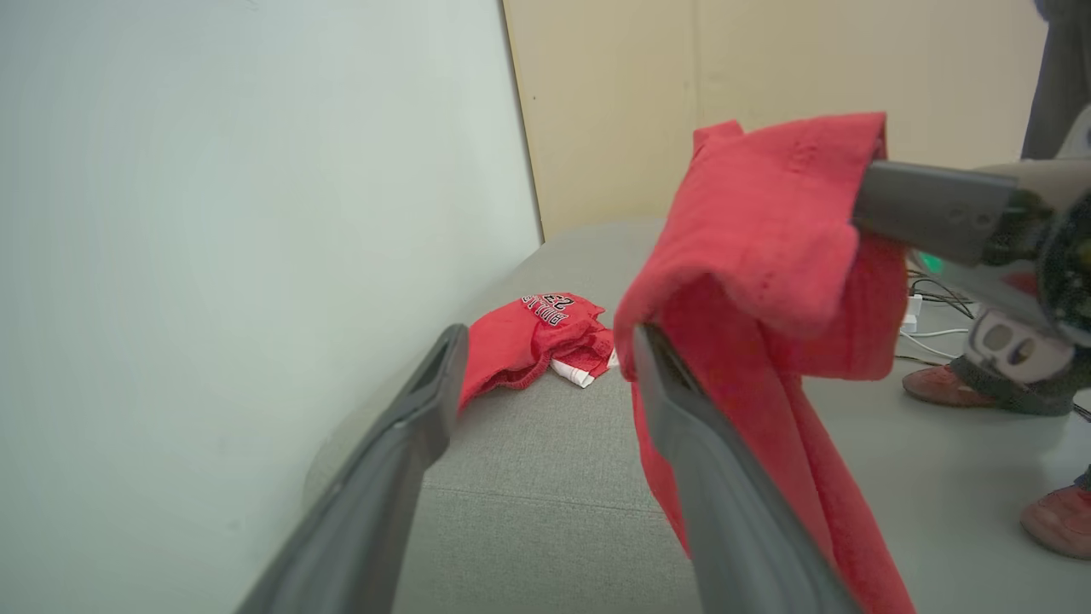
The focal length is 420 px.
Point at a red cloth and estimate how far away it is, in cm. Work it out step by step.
Position in the image: (543, 327)
Edge pixels: (518, 300), (537, 377)
Span in the image = √((537 − 518)² + (377 − 300)²) = 79 px
Physical span ≈ 9.4 cm
Distance = focal length × physical span / span in the image = 420 × 9.4 / 79 = 50.0 cm
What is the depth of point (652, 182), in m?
1.191
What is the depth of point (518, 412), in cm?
44.4
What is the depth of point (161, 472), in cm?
39.3
